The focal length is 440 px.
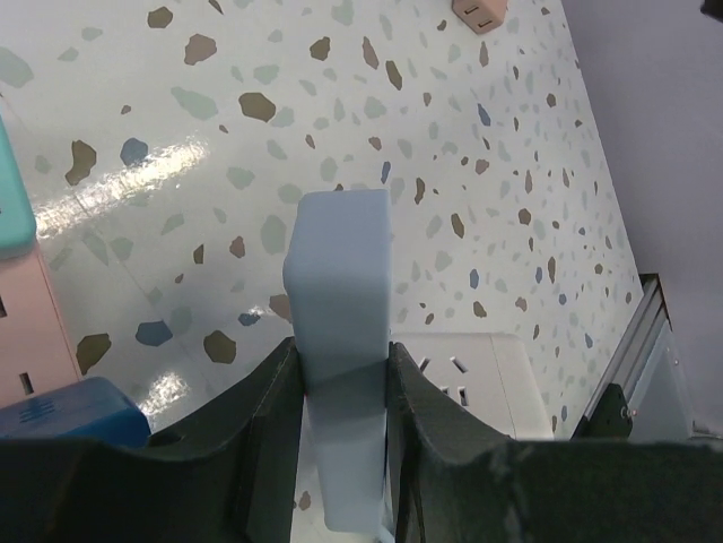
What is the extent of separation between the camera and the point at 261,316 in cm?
23.6

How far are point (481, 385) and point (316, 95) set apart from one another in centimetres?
19.3

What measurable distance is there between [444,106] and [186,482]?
0.338 metres

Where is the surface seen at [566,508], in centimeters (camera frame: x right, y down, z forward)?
(1.4, 1.6, 3.1)

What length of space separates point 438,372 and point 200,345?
11.9cm

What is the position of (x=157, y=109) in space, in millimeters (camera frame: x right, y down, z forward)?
(-99, -78, 205)

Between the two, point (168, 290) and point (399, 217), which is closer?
point (168, 290)

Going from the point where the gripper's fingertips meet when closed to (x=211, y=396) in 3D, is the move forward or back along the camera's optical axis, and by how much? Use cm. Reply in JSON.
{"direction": "forward", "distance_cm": 6.9}

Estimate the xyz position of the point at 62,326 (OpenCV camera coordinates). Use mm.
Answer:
(-110, 18, 157)

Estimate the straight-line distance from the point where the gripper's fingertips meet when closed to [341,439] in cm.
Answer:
3.1

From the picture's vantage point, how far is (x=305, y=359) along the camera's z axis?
124 millimetres

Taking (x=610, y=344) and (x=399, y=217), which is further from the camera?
(x=610, y=344)

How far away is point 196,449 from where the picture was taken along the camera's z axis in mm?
64

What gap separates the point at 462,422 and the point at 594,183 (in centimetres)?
50.8

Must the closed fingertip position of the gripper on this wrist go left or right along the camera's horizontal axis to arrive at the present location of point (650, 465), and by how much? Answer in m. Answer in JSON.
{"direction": "right", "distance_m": 0.029}

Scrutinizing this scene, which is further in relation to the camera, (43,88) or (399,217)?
(399,217)

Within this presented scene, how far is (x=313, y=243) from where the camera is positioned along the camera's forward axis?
11.3 centimetres

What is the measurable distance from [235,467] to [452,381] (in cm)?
11.5

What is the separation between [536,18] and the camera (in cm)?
43.2

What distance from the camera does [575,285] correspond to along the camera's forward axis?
46.7cm

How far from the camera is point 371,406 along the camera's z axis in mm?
138

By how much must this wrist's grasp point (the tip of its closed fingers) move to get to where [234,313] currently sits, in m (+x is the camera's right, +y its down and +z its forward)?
(-0.061, -0.004, 0.079)

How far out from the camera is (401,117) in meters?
0.308

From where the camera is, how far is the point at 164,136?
20.7 cm

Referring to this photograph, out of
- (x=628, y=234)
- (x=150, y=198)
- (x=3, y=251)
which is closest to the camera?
(x=3, y=251)

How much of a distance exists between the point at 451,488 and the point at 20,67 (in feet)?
0.725

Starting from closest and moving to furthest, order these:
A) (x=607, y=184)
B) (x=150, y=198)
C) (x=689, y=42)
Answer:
(x=150, y=198)
(x=689, y=42)
(x=607, y=184)
